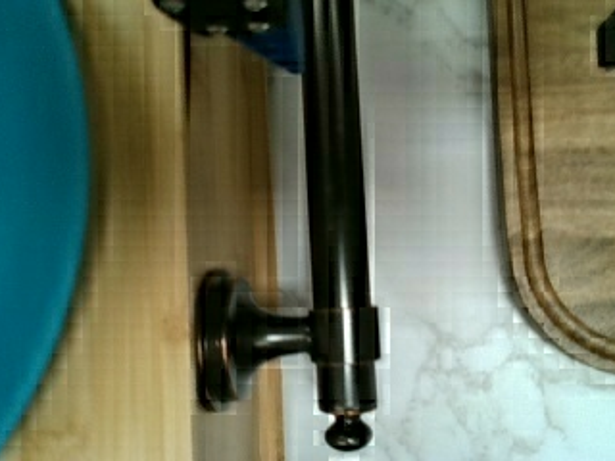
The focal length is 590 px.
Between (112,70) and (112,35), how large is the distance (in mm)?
11

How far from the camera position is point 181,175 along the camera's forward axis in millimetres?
177

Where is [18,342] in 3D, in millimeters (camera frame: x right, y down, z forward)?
(-78, 30, 163)

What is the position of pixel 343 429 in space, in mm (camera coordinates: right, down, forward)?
(12, 68, 204)

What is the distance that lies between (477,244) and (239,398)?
14.3cm

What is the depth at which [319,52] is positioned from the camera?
0.702 ft

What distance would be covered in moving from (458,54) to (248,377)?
19.1 centimetres

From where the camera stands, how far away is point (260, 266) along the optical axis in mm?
278

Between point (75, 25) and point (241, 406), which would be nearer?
point (75, 25)

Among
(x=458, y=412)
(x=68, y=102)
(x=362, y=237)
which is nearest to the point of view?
(x=68, y=102)

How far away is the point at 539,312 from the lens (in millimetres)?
263

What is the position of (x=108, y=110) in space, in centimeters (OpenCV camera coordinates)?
(-6.0, -3.6, 18.2)

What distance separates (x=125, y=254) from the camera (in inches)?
7.01

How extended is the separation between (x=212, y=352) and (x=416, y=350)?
127mm

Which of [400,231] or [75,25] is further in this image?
[400,231]

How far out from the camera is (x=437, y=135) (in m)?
0.295

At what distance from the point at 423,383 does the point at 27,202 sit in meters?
0.197

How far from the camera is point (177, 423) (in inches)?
6.75

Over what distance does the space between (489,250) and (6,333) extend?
0.209m

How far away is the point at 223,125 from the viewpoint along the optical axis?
244 mm

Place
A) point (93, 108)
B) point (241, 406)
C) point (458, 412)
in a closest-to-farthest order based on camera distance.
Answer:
point (93, 108) < point (241, 406) < point (458, 412)

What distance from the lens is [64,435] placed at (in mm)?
177

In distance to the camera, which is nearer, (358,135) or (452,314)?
(358,135)
